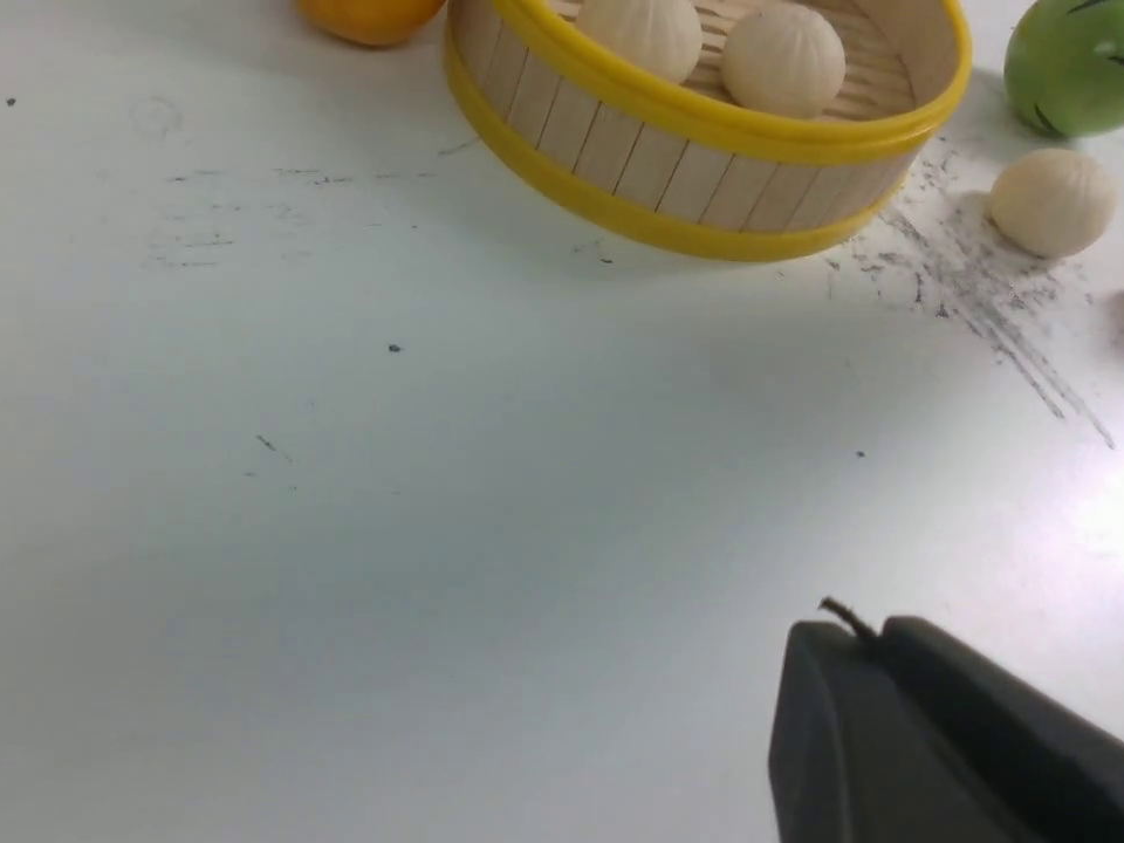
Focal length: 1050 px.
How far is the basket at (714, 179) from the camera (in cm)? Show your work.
Actual size: about 18.2 cm
Edge pixels: (477, 130), (934, 130)
Apparent size = 934 - 477 = 457 px
Depth = focal length * actual size / apparent size = 1050 * 18.2 / 457 = 41.8 cm
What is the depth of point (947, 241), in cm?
47.7
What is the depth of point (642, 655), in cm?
32.5
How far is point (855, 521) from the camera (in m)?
0.373
